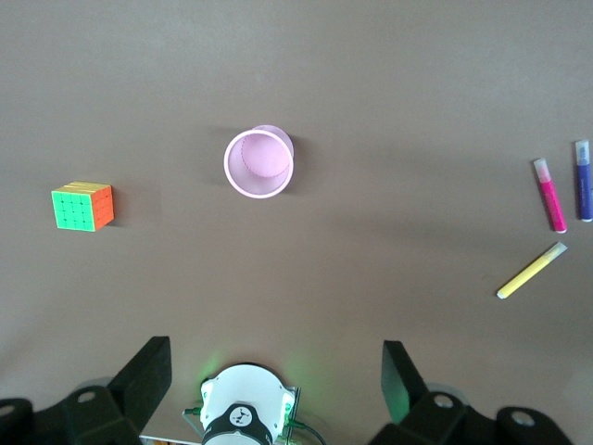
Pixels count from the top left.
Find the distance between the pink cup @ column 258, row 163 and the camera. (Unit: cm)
around 55.3cm

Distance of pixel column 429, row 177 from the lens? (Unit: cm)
around 55.8cm

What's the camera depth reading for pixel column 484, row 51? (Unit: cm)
around 49.2cm

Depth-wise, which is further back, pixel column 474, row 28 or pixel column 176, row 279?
pixel column 176, row 279

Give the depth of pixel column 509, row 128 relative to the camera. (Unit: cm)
around 52.7cm

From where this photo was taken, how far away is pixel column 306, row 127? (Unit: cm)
around 53.9cm

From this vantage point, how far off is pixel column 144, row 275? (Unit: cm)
around 64.1cm

